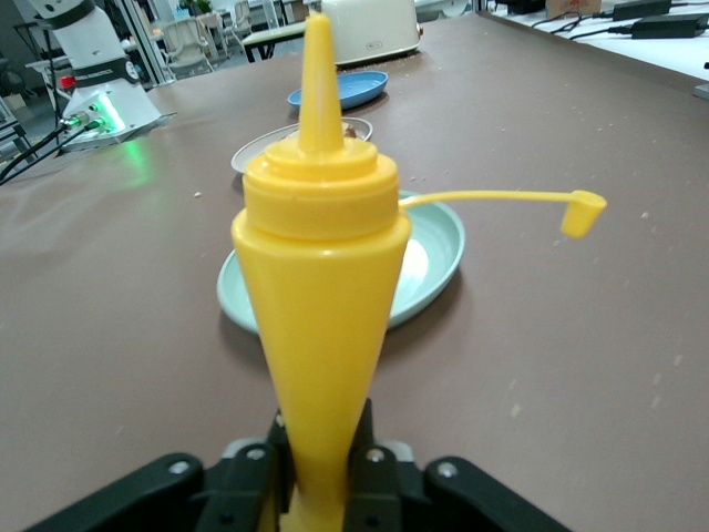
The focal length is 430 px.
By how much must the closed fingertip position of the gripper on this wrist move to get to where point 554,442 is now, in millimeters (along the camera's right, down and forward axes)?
(109, 27, 47)

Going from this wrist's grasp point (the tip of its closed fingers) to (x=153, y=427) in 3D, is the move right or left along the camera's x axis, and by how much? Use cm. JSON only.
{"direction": "left", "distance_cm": 11.8}

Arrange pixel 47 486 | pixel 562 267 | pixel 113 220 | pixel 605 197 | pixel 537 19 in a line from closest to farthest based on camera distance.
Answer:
1. pixel 47 486
2. pixel 562 267
3. pixel 605 197
4. pixel 113 220
5. pixel 537 19

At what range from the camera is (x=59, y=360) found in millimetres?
344

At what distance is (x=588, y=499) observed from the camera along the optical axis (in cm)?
18.7

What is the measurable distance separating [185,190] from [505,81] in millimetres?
556

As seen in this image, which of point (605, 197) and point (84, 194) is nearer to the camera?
point (605, 197)

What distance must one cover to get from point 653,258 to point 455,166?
240 mm

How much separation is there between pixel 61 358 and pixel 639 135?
1.984ft

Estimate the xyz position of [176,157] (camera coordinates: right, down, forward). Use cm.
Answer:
(-31.4, -19.1, 74.2)

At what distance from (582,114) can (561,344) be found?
0.41 metres

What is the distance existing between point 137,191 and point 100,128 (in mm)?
430

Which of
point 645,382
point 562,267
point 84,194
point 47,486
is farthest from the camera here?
point 84,194

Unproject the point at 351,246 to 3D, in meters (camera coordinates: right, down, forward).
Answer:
(-0.001, -0.004, 0.090)

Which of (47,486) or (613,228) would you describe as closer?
(47,486)

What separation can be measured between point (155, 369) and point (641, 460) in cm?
30.3

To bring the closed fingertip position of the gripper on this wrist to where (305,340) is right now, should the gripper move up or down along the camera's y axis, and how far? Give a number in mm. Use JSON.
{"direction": "up", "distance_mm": 43}

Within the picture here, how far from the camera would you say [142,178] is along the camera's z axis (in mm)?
685

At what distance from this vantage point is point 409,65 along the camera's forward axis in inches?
38.80

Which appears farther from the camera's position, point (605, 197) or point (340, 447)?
point (605, 197)

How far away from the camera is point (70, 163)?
872mm

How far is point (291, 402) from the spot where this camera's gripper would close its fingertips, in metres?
0.06

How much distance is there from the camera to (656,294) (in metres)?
0.28

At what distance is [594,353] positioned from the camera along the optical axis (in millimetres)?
249

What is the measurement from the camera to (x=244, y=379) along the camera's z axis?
0.29m

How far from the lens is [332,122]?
0.09 m

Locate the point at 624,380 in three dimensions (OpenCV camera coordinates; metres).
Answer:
(0.145, 0.061, 0.231)
